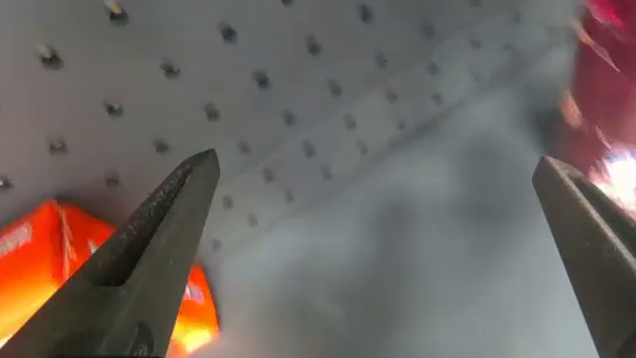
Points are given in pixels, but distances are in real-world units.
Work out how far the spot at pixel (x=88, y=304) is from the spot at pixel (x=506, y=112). Around 221 millimeters, point to point.
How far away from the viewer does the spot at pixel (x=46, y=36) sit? Close to 135 millimeters.
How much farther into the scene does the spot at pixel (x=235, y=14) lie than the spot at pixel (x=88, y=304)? The gap is 76 millimeters.
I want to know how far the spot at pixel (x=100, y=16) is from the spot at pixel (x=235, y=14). It's about 43 millimeters.
